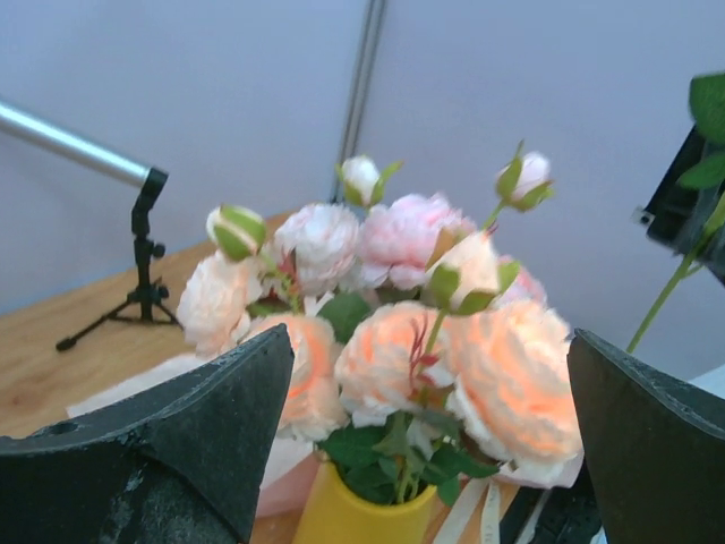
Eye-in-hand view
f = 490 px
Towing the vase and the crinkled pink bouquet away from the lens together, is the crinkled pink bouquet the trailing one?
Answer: yes
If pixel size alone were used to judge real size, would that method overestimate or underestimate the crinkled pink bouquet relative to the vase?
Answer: overestimate
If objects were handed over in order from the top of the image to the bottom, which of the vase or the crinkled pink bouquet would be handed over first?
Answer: the crinkled pink bouquet
